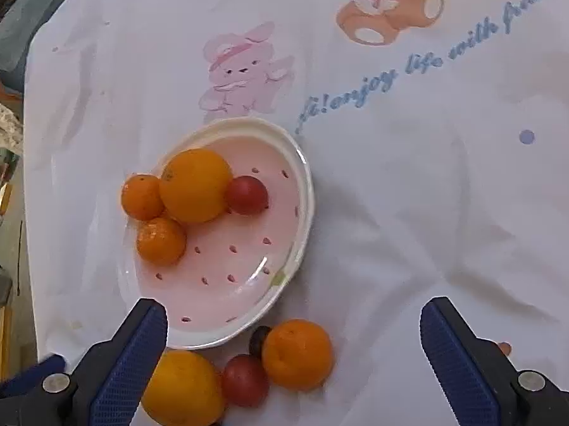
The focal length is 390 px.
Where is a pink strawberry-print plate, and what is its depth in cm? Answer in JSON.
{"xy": [246, 292], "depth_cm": 28.5}
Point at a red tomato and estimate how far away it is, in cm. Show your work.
Location: (247, 194)
Edges: (226, 195), (269, 195)
Size in the image = 269 - 226 = 43 px
Physical size ~ 3.4 cm
Distance from the camera = focal length * physical size / size in the image = 390 * 3.4 / 43 = 30.8 cm
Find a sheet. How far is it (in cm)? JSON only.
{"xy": [499, 223], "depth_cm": 20.3}
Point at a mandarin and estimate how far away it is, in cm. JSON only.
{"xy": [297, 354], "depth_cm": 21.4}
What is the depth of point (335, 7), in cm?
34.7
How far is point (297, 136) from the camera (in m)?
0.309
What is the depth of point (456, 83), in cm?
25.5
